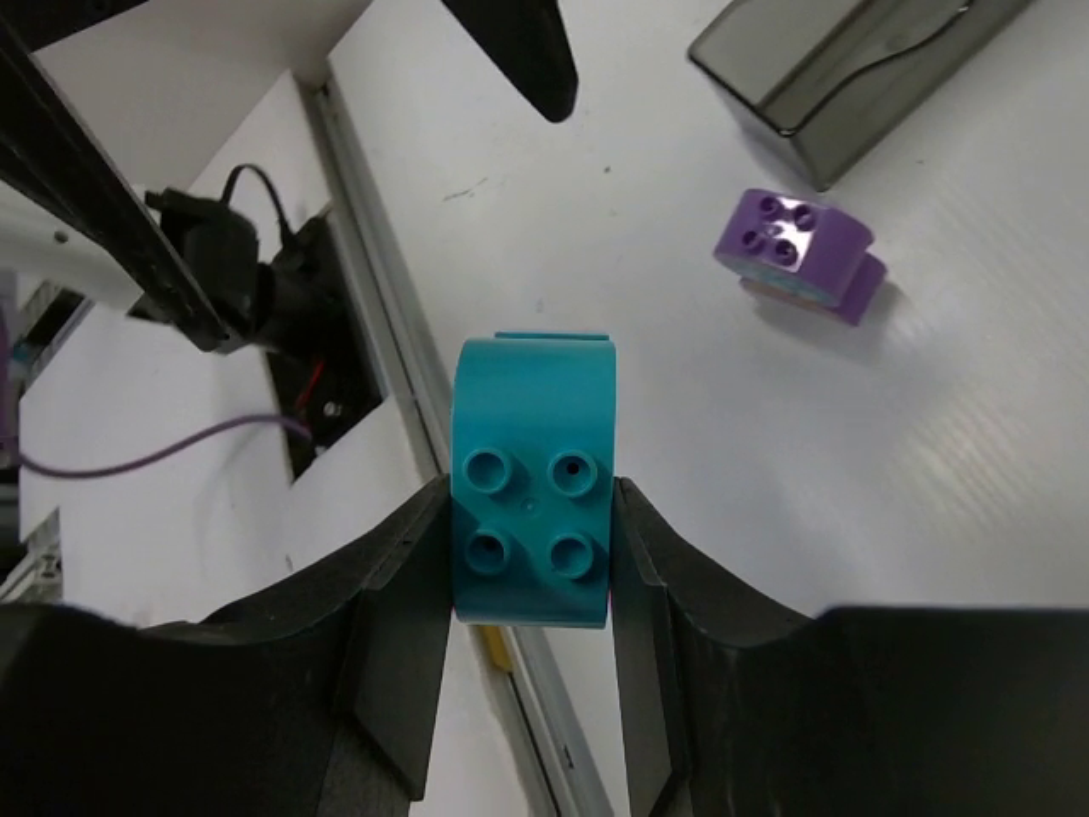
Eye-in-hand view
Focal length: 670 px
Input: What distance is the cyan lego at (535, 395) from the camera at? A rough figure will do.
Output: 13 cm.
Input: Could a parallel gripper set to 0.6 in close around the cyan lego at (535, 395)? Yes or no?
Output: No
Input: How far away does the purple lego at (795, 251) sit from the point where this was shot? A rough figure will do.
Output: It's 28 cm away.
